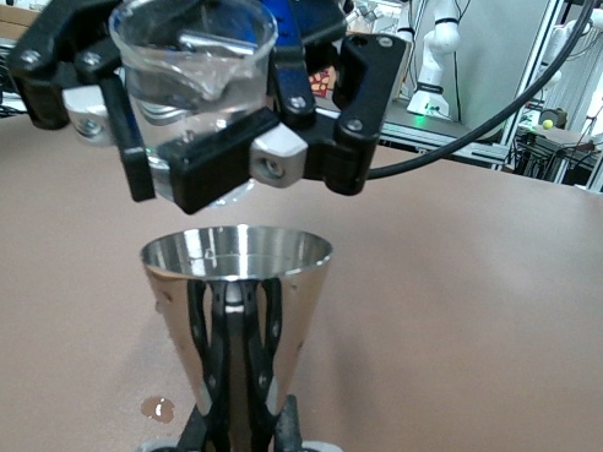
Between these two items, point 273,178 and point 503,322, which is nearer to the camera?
point 273,178

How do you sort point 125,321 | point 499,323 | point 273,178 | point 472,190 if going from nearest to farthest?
point 273,178 < point 125,321 < point 499,323 < point 472,190

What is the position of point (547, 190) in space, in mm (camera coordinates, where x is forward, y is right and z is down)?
(1101, 553, -79)

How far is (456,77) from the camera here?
2400 millimetres

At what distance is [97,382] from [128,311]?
0.231ft

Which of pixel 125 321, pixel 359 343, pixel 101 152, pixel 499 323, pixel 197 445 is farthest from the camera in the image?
pixel 101 152

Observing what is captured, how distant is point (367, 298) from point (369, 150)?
25.2cm

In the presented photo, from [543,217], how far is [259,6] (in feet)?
2.622

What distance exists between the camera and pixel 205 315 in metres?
0.099

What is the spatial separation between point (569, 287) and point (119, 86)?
51.7cm

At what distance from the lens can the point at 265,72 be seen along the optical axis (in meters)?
0.161

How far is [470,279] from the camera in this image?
0.483 meters

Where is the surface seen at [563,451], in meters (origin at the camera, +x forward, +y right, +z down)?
(0.270, 0.147, 0.127)

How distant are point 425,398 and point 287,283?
0.733 ft

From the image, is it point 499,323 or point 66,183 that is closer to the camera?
point 499,323

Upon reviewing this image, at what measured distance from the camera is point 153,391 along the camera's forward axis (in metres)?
0.242

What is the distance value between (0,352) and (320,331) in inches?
7.73

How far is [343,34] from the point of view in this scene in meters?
0.205

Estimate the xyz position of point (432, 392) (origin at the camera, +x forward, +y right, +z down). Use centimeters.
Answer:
(29.4, 8.0, 10.3)

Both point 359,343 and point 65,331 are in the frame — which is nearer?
point 65,331

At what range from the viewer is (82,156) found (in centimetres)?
61.2

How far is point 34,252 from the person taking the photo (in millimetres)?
347

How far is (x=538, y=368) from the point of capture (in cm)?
35.0
